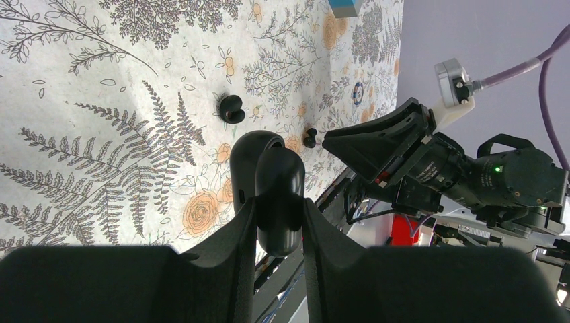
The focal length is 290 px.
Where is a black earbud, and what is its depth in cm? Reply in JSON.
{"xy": [232, 114], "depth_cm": 26.2}
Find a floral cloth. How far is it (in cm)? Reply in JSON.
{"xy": [121, 70], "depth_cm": 17.9}
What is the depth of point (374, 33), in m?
0.53
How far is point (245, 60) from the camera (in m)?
0.27
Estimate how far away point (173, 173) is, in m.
0.23
